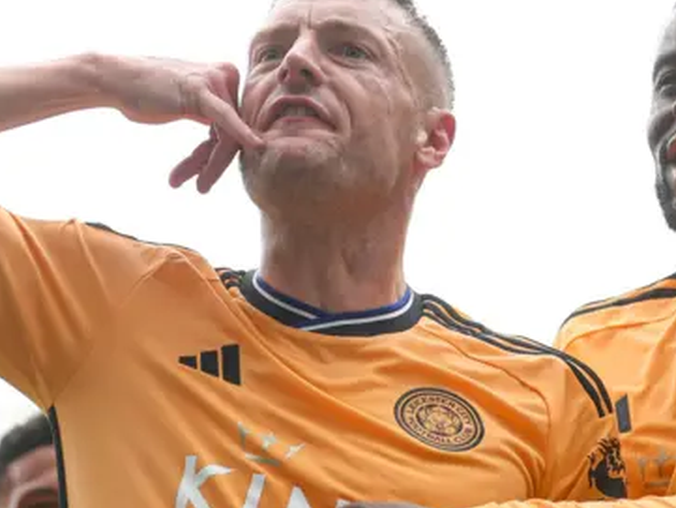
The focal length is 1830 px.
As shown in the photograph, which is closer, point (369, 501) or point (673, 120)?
point (369, 501)

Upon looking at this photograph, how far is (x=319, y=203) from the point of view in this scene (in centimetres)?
379

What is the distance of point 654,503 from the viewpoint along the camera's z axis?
3286mm

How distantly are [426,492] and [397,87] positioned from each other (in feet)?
3.11

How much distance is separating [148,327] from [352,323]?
463 mm

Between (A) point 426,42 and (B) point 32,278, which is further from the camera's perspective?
(A) point 426,42

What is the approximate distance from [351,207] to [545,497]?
728 millimetres

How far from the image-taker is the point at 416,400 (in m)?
3.74

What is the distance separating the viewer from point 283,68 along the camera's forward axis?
386 cm

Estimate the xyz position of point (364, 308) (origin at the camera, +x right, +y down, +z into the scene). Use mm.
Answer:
(56, 116, 3910)

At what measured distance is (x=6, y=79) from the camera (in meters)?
3.47

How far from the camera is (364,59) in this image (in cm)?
398

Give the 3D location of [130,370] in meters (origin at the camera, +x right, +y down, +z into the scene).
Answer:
(-0.40, 0.23, 3.56)

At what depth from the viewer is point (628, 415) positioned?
4.09 meters

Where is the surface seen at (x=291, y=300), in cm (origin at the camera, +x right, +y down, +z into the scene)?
(-10, 10, 382)

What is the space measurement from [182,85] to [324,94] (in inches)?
14.0

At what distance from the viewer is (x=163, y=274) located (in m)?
3.71

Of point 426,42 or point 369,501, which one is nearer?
point 369,501

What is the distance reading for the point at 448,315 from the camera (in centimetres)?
408

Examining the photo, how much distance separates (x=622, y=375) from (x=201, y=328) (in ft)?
3.56

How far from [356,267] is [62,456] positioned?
77 cm
